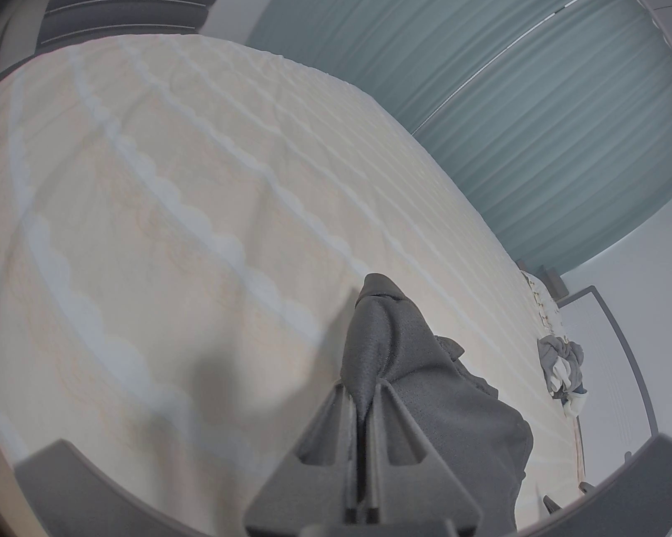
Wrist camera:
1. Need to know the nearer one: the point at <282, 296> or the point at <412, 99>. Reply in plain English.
It's the point at <282, 296>.
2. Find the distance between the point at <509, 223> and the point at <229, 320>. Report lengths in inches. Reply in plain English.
My estimate is 72.7 inches.
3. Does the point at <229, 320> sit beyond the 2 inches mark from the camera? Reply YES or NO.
YES
